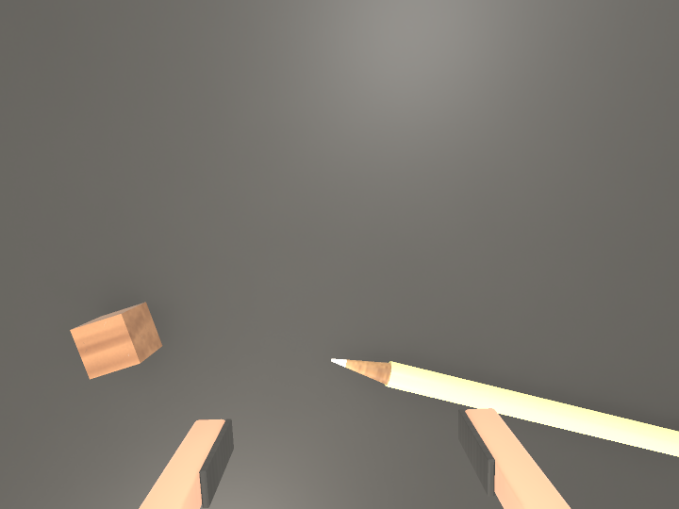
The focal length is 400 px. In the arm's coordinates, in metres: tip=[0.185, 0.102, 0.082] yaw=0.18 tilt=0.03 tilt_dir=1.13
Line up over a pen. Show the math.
Pen: at (518, 404)
Where the gripper would land: (342, 390)
Error right in the picture ≈ 0.061 m
Error up in the picture ≈ -0.005 m
Picture right, in the arm's axes = (cos(yaw), sin(yaw)) = (cos(0.18), sin(0.18)) = (0.984, 0.179)
Picture up, in the arm's axes = (-sin(yaw), cos(yaw)) = (-0.179, 0.984)
Move = error right × picture right + error up × picture up = 0.061 × (0.984, 0.179) + (-0.005) × (-0.179, 0.984) = (0.061, 0.006) m
Goal = tip + move = (0.185, 0.102) + (0.061, 0.006) = (0.246, 0.108) m
Length of the move = √(0.061² + 0.006²) = 0.061 m
Lined up before moving (within 0.02 m)? 0.061 ≥ 0.02, so no
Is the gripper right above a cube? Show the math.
Cube: at (117, 340)
Where the gripper would land: (342, 390)
Error right in the picture ≈ -0.070 m
Error up in the picture ≈ 0.027 m
Picture right, in the arm's axes = (cos(yaw), sin(yaw)) = (cos(0.18), sin(0.18)) = (0.984, 0.179)
Picture up, in the arm's axes = (-sin(yaw), cos(yaw)) = (-0.179, 0.984)
Move = error right × picture right + error up × picture up = -0.070 × (0.984, 0.179) + 0.027 × (-0.179, 0.984) = (-0.074, 0.014) m
Goal = tip + move = (0.185, 0.102) + (-0.074, 0.014) = (0.111, 0.116) m
Length of the move = √((-0.074)² + 0.014²) = 0.075 m
Lined up (within 0.02 m)? 0.075 ≥ 0.02, so no
